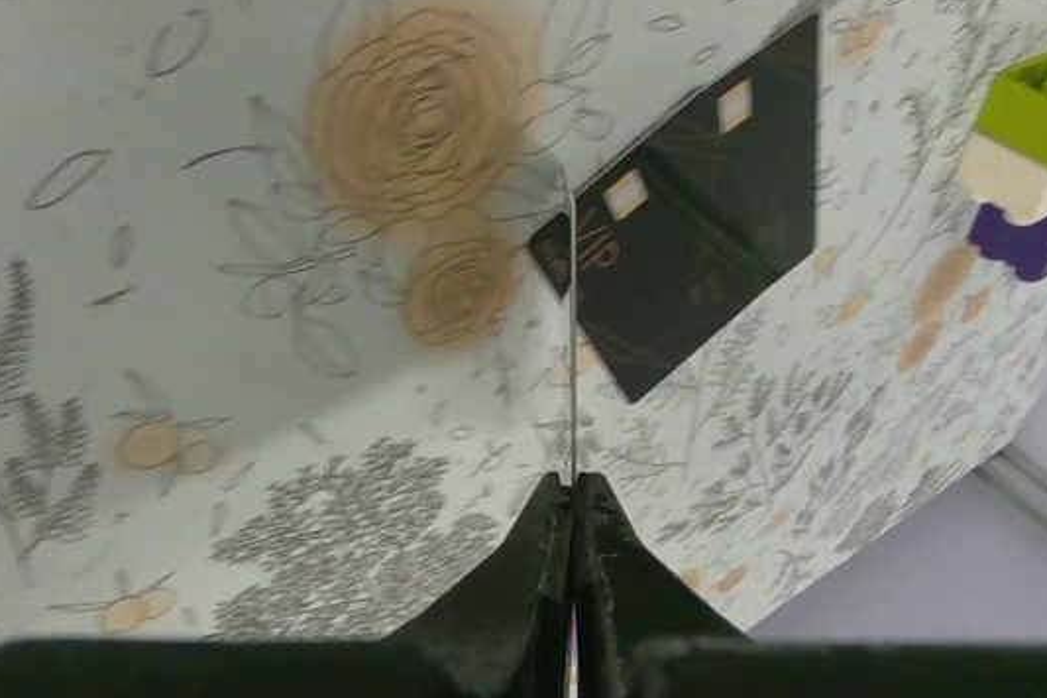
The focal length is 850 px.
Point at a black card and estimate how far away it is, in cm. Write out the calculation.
Position in the image: (694, 211)
Opposite edges: (580, 322), (816, 117)
Size in the image = √((816 − 580)² + (322 − 117)²) = 313 px
Real size ≈ 8.2 cm
Depth = focal length × real size ÷ size in the image = 850 × 8.2 ÷ 313 = 22.3 cm
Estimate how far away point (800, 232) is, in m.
0.250
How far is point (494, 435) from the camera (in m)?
0.220
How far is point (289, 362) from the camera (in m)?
0.164
